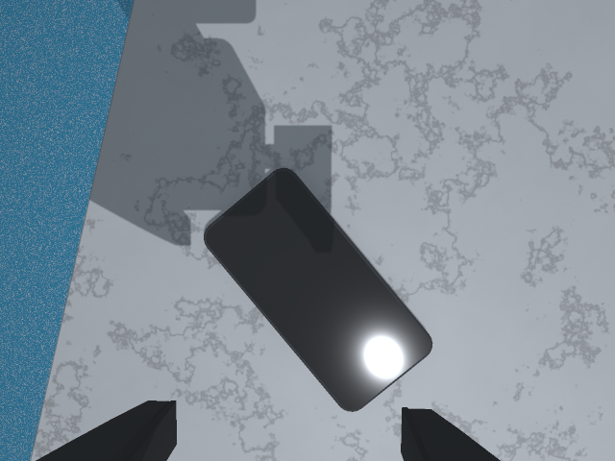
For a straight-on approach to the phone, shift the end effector 0.8 cm right and 1.7 cm up.
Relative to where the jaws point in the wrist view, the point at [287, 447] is 9.1 cm down.
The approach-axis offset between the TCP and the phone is 11.9 cm.
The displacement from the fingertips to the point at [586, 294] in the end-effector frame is 18.3 cm right, 1.4 cm up and 13.0 cm forward.
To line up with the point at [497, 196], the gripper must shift right.
